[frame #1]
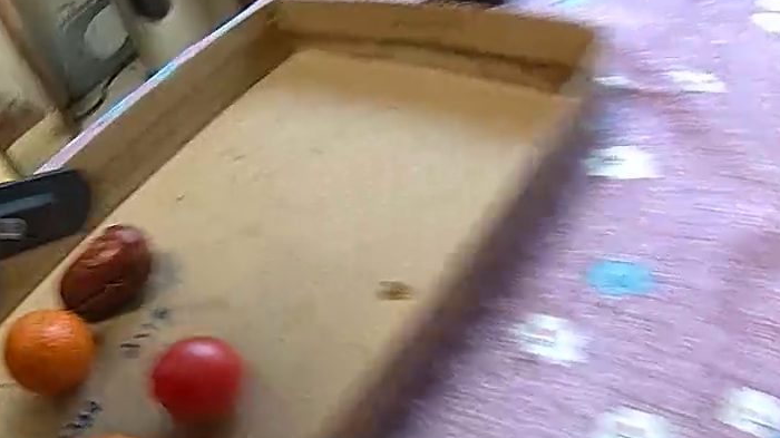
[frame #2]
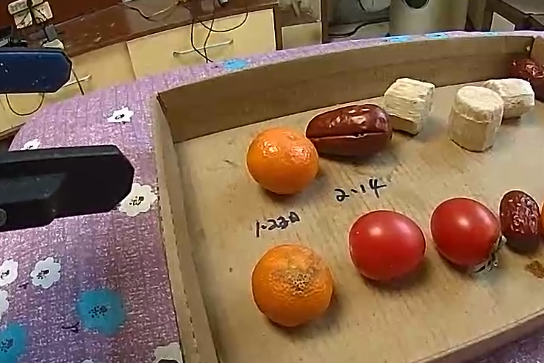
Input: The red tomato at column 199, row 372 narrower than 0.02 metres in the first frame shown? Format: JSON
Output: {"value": false}
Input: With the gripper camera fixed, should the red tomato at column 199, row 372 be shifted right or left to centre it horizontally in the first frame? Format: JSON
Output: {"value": "right"}
